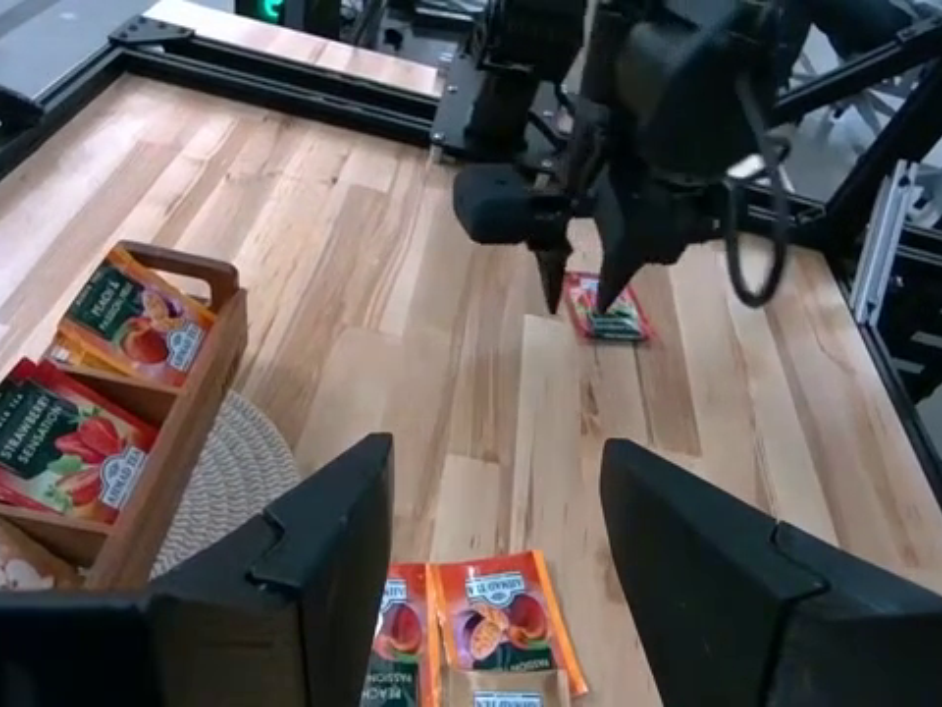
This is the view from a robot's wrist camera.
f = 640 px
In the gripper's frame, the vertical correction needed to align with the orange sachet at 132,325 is 1.7 inches down.
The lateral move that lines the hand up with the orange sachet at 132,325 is 7.1 inches left.
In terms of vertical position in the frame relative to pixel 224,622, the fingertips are further up.
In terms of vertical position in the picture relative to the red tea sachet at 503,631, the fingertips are further up.
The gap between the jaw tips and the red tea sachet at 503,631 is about 9.7 inches.
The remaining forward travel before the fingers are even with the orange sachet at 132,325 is 8.8 inches.
